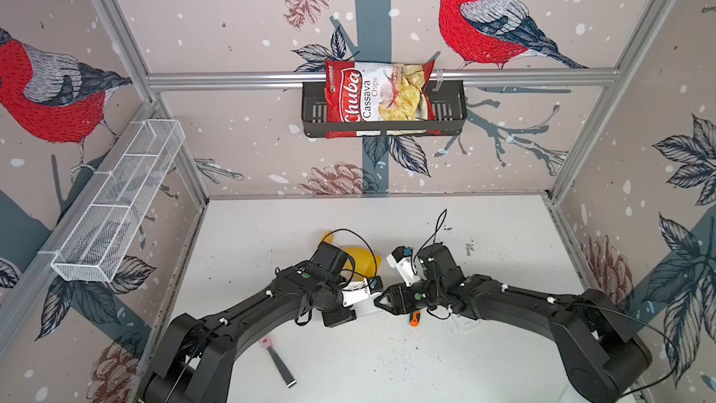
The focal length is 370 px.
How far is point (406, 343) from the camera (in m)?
0.912
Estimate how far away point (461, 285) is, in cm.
70.6
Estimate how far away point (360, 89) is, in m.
0.883
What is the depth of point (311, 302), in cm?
64.7
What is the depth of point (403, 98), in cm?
88.3
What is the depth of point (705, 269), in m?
0.725
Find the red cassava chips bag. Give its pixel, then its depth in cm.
(361, 97), 88.4 cm
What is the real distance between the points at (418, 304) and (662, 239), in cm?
56.3
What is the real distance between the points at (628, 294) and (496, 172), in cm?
50.5
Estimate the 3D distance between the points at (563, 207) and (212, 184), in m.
1.191
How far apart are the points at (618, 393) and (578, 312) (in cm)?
10.7
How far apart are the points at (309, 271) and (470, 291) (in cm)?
30.3
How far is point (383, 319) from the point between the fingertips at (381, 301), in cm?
7.9
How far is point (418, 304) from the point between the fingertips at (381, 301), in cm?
12.4
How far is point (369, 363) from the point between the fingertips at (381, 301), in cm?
15.0
